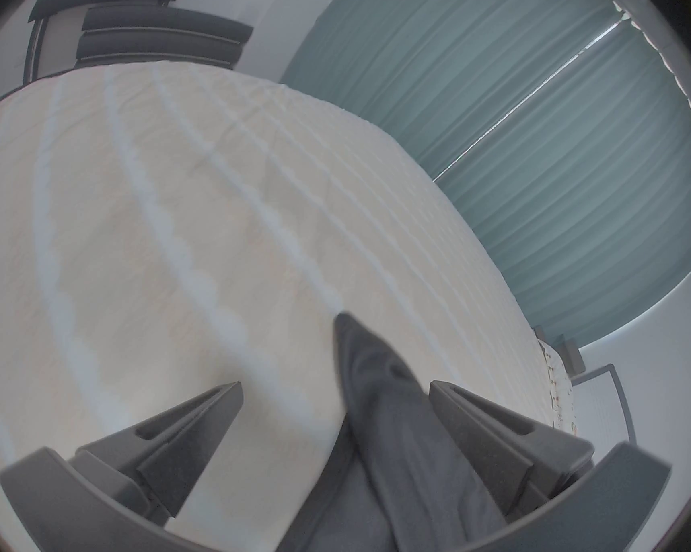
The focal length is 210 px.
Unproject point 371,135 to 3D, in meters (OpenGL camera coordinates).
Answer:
(0.100, 0.510, -0.673)

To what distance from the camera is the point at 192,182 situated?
0.131 metres

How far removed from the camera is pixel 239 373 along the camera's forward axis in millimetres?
96

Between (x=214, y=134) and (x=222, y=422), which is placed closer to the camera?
(x=222, y=422)

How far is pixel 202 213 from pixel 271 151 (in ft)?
0.462

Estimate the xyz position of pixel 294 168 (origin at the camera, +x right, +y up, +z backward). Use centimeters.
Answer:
(-5.9, 12.7, -22.6)

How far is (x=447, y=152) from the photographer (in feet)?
3.815

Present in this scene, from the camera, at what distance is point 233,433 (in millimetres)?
78

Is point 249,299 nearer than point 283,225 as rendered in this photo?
Yes

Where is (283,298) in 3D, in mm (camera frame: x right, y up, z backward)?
(-41, -15, -136)

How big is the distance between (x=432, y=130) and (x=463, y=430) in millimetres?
1572

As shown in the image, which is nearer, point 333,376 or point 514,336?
point 333,376

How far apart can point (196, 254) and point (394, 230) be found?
0.261 metres

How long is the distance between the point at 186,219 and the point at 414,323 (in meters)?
0.224

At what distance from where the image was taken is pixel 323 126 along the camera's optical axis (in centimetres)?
39.2

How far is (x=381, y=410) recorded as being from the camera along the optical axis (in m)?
0.122

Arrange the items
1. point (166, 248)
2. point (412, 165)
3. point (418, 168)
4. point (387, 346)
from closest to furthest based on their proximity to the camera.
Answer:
1. point (166, 248)
2. point (387, 346)
3. point (412, 165)
4. point (418, 168)

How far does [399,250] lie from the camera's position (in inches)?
10.94

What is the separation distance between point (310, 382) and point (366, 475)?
2.88 inches

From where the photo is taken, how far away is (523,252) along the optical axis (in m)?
1.135

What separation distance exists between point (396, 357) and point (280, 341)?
0.089 meters

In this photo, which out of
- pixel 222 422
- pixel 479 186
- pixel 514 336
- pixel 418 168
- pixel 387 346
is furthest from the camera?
pixel 479 186

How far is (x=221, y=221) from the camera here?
0.438 feet
